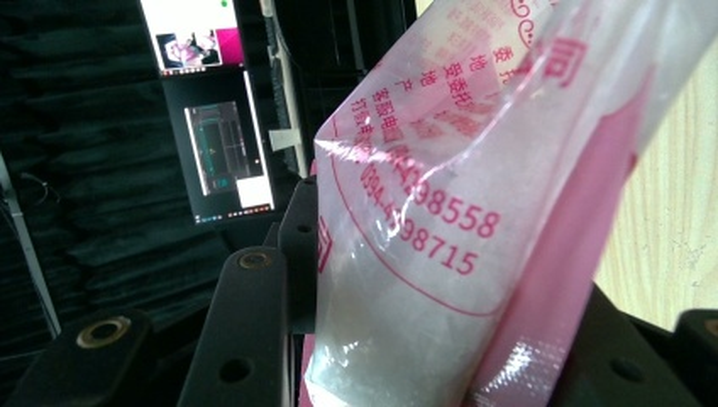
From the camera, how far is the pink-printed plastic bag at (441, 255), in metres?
0.062 m
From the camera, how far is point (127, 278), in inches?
102.5 in
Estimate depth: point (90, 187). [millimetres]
2447 mm
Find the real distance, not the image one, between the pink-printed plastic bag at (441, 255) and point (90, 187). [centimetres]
300.0 cm
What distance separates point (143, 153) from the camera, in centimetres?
246.5 cm
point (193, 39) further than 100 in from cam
No
